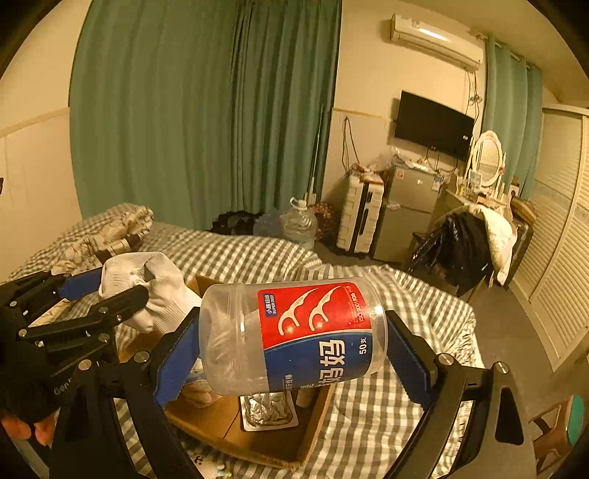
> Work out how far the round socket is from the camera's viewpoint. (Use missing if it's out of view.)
missing
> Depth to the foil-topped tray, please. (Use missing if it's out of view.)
Roughly 0.23 m.
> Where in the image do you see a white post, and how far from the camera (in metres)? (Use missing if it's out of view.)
missing
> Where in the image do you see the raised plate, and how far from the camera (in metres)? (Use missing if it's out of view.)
missing
